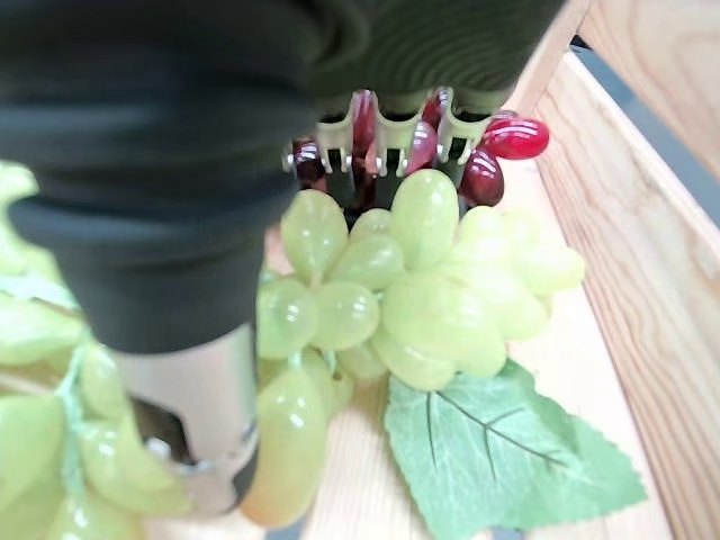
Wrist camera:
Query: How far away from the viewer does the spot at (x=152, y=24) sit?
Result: 0.037 m
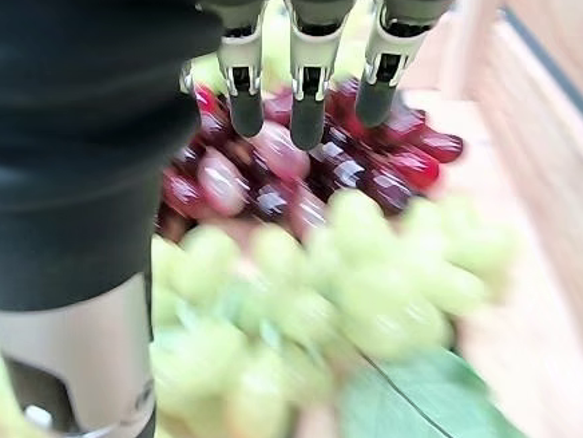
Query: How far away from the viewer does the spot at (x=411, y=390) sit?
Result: 0.203 m
